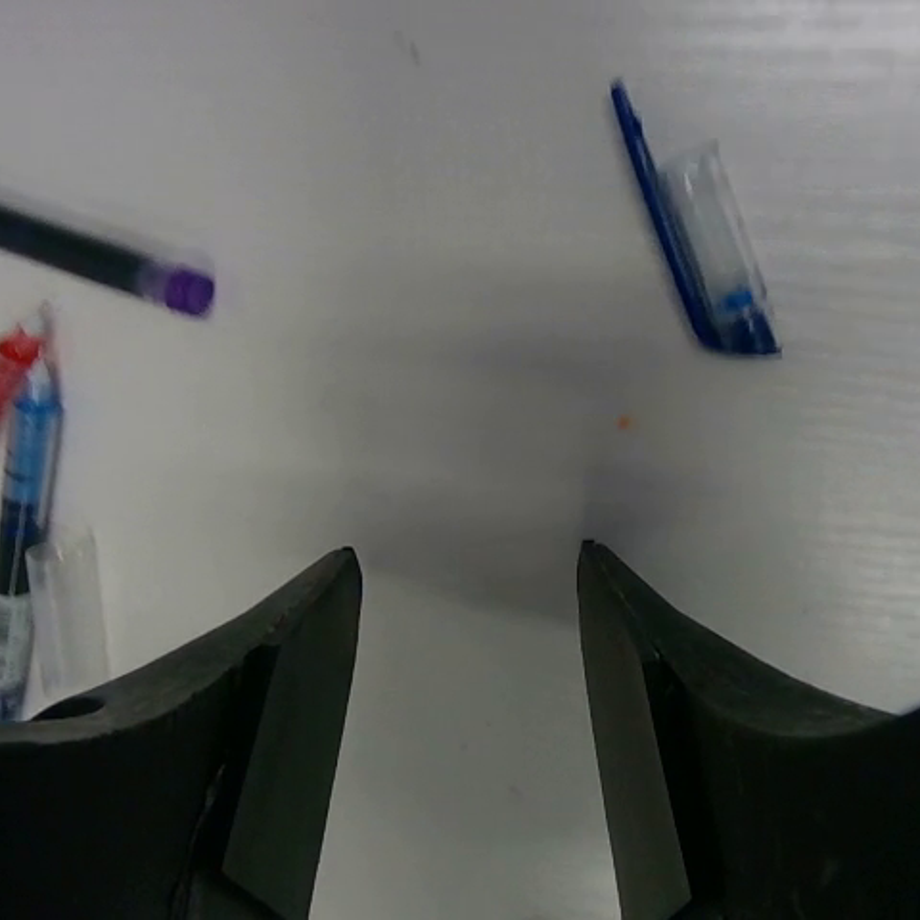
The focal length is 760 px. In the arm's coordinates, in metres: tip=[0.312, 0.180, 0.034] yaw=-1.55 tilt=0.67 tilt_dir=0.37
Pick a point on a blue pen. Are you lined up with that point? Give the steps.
Blue pen: at (37, 407)
Where the gripper would land if it went straight down: (478, 549)
Error right in the image ≈ -0.101 m
Error up in the image ≈ 0.027 m
Image right, in the arm's axes = (cos(yaw), sin(yaw)) = (cos(-1.55), sin(-1.55)) = (0.021, -1.000)
Image up, in the arm's axes = (-sin(yaw), cos(yaw)) = (1.000, 0.021)
Move = error right × image right + error up × image up = -0.101 × (0.021, -1.000) + 0.027 × (1.000, 0.021) = (0.025, 0.102) m
Target = tip + move = (0.312, 0.180) + (0.025, 0.102) = (0.337, 0.282) m
Distance to move = √(0.025² + 0.102²) = 0.105 m
Lined up (within 0.02 m)? 0.105 ≥ 0.02, so no
